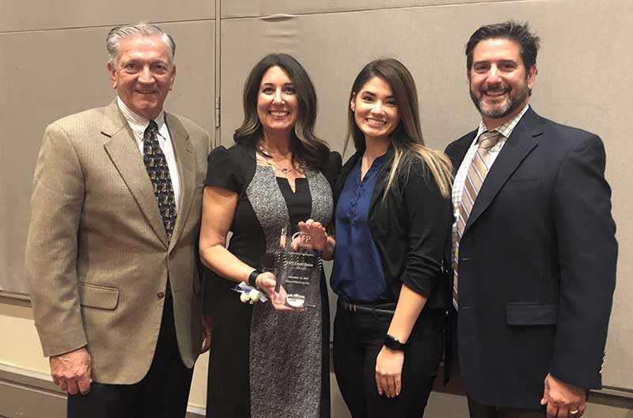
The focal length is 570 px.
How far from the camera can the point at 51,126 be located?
184 cm

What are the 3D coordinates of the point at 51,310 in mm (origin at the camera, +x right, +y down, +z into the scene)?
(-843, 322, 1818)

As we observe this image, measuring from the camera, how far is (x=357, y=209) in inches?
76.2

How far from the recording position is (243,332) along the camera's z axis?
2.00 meters

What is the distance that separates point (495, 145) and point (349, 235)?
1.84ft

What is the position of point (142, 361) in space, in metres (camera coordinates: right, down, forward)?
(-0.59, 0.51, 1.93)

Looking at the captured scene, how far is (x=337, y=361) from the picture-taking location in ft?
6.63

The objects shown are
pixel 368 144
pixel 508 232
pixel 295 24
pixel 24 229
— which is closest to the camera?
pixel 508 232

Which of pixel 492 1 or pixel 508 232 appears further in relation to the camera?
pixel 492 1

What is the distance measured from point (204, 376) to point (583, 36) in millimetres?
2373

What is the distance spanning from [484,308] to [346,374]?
1.78 feet

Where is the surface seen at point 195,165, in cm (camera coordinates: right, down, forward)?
(-44, -16, 209)

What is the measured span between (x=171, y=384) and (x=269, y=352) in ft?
1.30

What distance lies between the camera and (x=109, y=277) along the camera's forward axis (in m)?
1.91

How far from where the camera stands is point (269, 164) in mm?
2061

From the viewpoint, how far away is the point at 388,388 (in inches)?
72.5

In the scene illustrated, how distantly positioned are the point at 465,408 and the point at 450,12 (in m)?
1.68

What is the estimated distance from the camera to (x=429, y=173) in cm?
188

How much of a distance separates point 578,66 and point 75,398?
2163 millimetres

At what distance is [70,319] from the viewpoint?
6.02 ft

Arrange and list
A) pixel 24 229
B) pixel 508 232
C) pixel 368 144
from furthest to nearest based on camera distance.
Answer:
pixel 24 229 → pixel 368 144 → pixel 508 232

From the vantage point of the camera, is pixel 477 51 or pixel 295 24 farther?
pixel 295 24

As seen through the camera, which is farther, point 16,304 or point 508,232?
point 16,304
